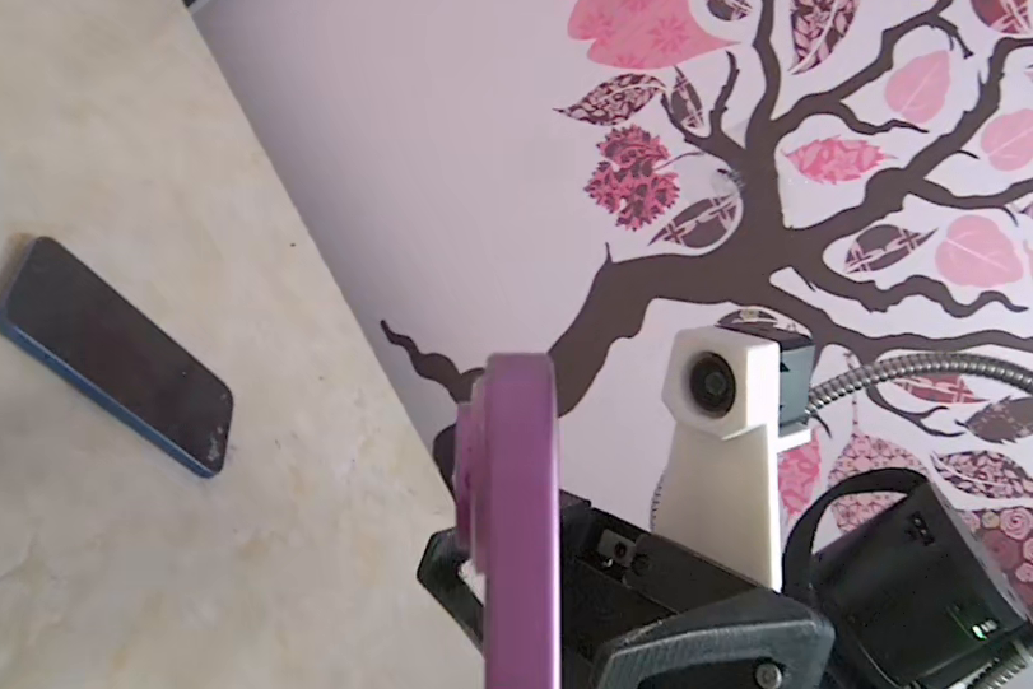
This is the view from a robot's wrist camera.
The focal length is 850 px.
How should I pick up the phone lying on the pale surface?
Gently, by its side edges
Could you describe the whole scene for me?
A dark-screened phone lies on a pale, mottled surface at the left, beside a wall decorated with a brown tree and pink patterned leaves. In front, a slim purple object stands upright by black gripper parts. A white mount with a lens and a black device with a small green light are at the right.
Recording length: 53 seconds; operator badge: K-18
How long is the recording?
53 seconds
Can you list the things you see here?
There is a phone, an upright purple object, black and white robot parts, a ribbed metal cable and a wall with a tree design.
